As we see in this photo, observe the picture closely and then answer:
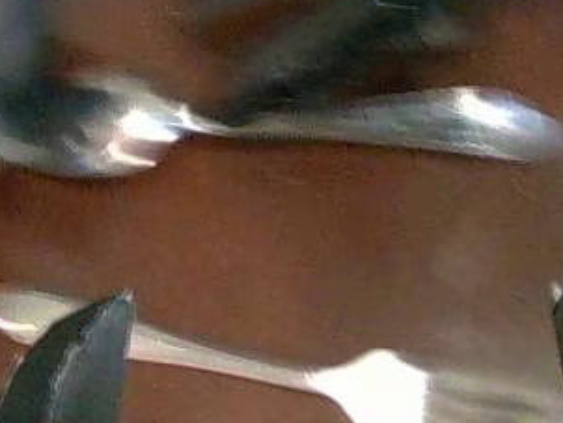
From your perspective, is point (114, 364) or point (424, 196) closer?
point (114, 364)

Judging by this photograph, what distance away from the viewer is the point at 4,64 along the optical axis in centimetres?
25.3

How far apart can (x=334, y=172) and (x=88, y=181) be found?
0.083 metres

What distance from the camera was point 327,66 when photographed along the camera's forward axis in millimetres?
230

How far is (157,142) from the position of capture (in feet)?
0.846

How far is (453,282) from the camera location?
23.0 centimetres

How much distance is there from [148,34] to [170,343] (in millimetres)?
118

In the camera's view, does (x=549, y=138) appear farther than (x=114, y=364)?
Yes

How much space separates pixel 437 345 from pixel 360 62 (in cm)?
8.7

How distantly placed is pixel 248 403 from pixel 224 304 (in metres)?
0.031

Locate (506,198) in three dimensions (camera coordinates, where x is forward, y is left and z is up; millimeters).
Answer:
(239, -70, 4)

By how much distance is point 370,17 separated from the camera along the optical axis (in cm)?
21.6

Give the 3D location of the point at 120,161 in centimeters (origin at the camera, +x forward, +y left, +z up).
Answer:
(25.6, 5.4, 1.7)

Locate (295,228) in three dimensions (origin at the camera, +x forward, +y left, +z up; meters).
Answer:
(0.242, -0.004, -0.005)

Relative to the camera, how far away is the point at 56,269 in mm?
246

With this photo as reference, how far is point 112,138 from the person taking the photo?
0.838 feet

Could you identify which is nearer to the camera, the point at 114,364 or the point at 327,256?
the point at 114,364

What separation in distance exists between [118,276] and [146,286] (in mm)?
10

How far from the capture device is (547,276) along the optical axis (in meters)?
0.228

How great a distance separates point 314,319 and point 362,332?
0.049ft

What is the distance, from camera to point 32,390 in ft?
0.262
